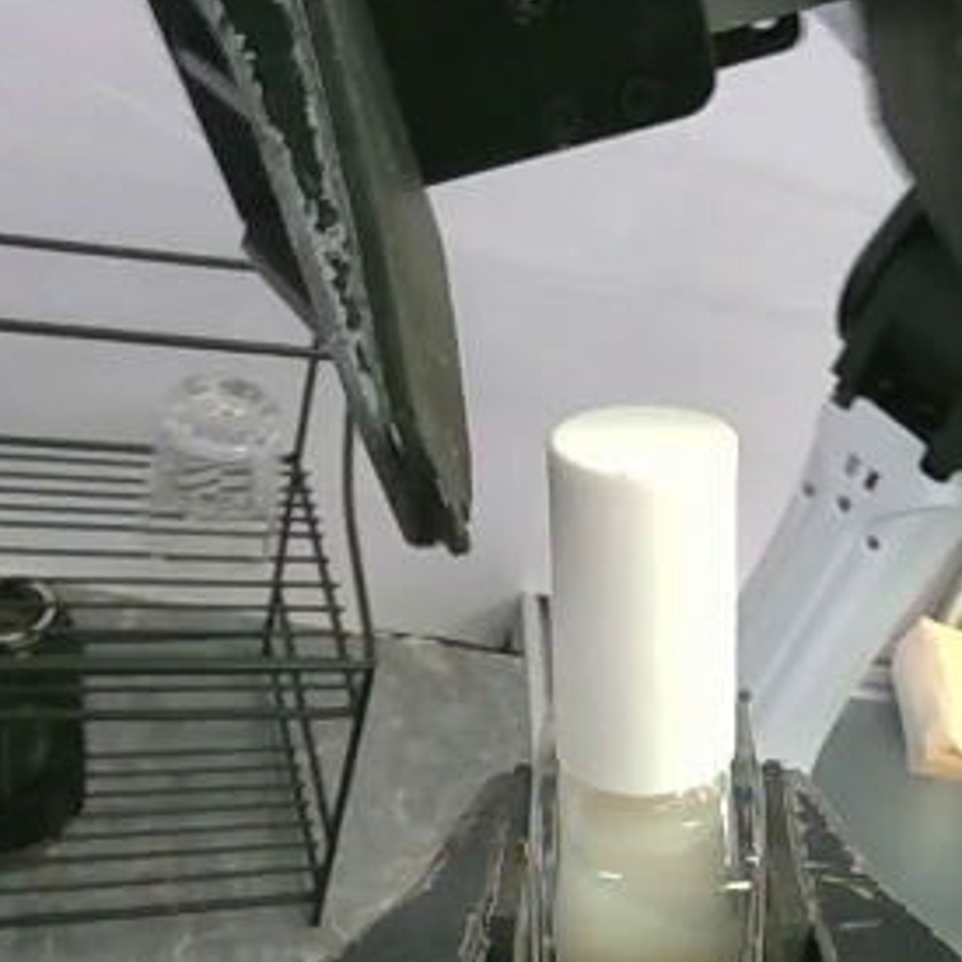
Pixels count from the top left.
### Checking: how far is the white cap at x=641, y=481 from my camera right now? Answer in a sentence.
The white cap at x=641, y=481 has a depth from the camera of 105 mm.

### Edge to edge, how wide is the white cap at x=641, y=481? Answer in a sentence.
To fit around the white cap at x=641, y=481, the fingers should spread 15 mm.

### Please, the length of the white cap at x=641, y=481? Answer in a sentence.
Measured end to end, the white cap at x=641, y=481 is approximately 33 mm.

